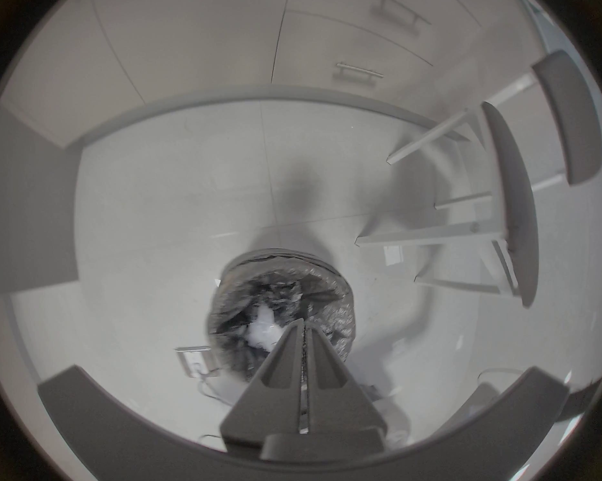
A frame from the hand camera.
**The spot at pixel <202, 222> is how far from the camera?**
416 millimeters

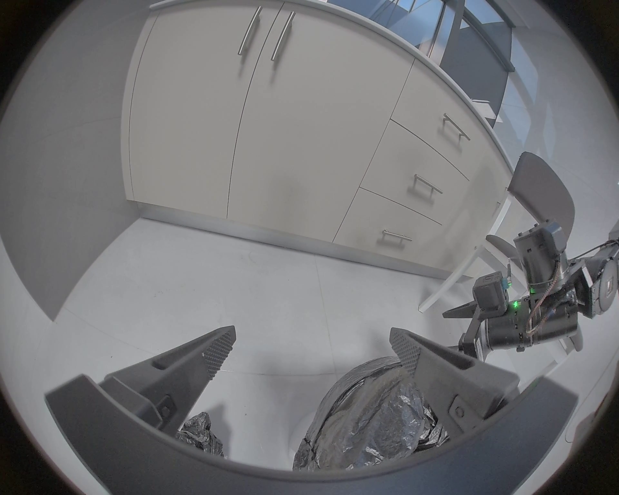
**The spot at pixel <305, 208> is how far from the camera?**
521 millimeters

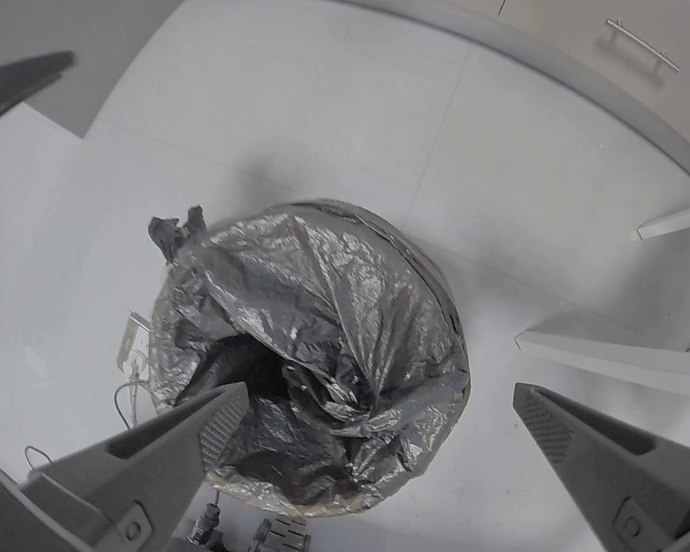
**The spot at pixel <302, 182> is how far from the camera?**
455 millimeters

